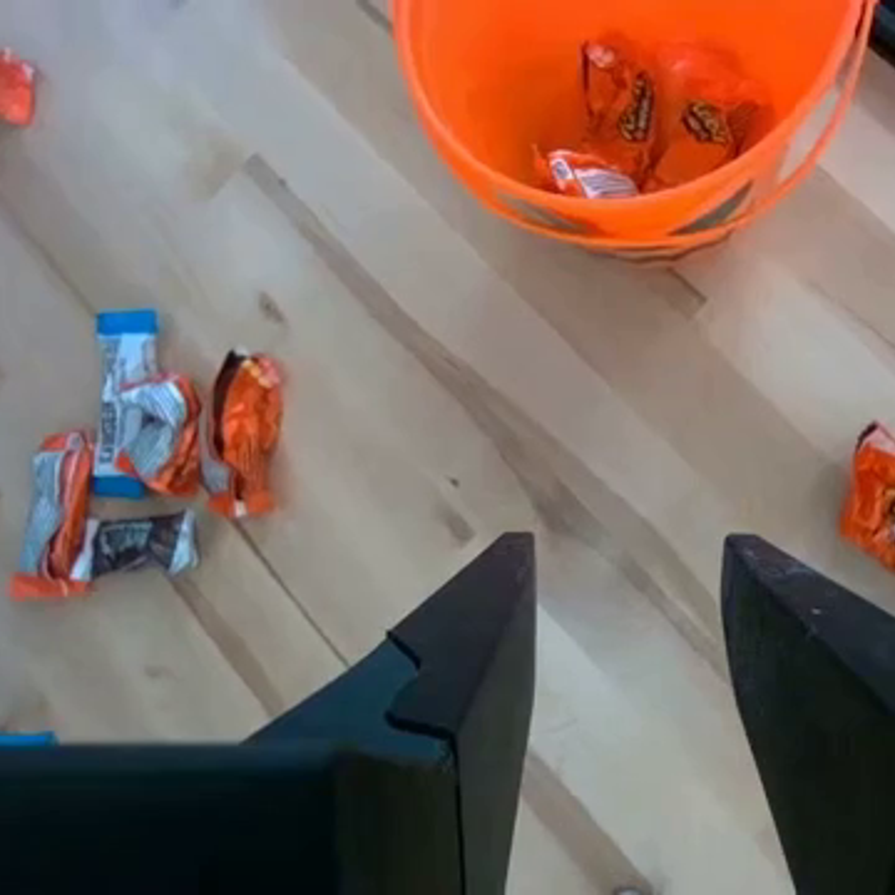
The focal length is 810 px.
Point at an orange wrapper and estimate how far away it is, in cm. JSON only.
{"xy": [247, 389], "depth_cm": 37.5}
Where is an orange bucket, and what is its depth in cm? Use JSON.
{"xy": [491, 50], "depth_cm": 31.4}
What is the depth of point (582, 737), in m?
0.343
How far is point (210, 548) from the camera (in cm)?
38.8
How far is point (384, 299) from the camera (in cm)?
38.3
